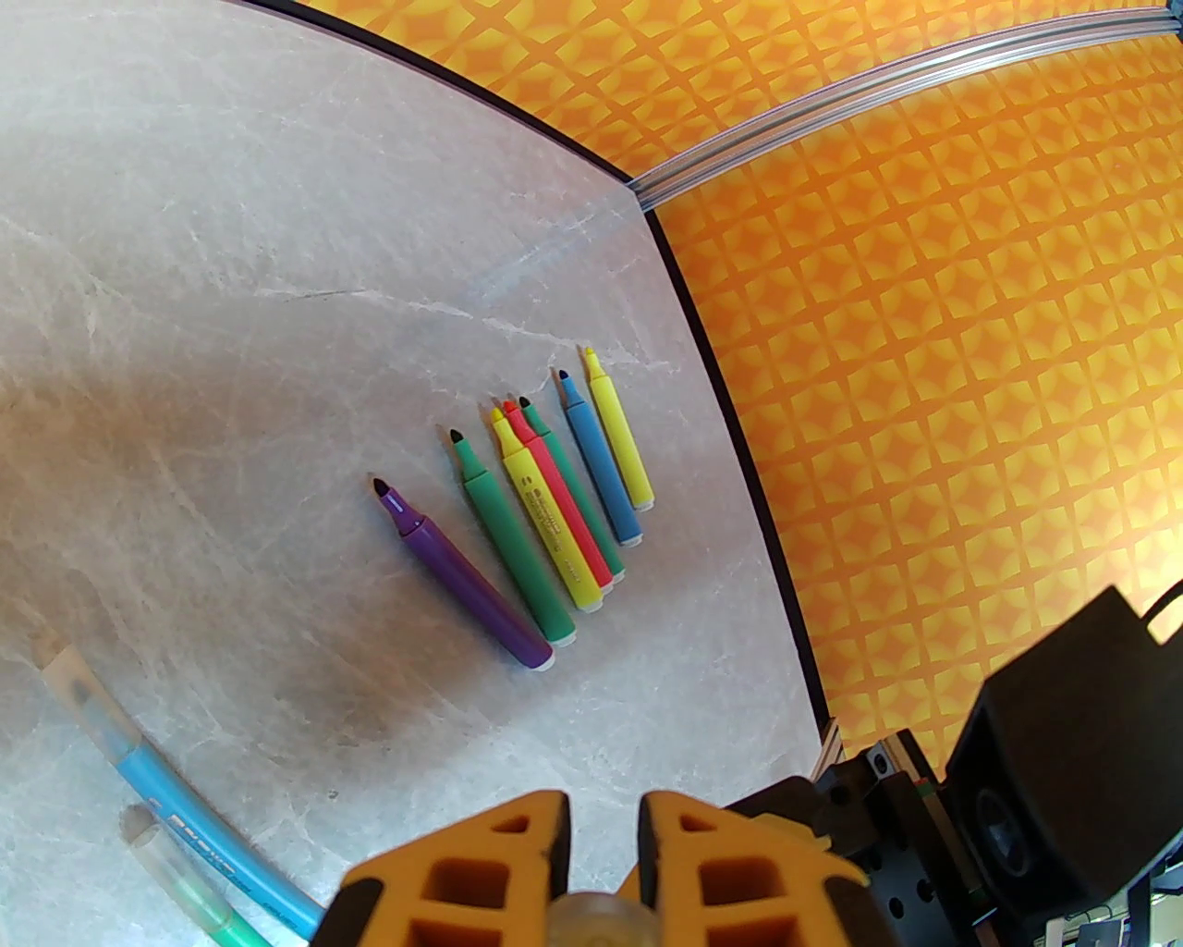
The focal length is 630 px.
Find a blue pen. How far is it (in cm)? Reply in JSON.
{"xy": [585, 425], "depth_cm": 39.7}
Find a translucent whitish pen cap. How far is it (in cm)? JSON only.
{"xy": [116, 725], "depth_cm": 13.5}
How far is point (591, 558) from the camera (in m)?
0.348
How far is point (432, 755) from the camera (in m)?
0.237
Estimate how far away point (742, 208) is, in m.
0.696
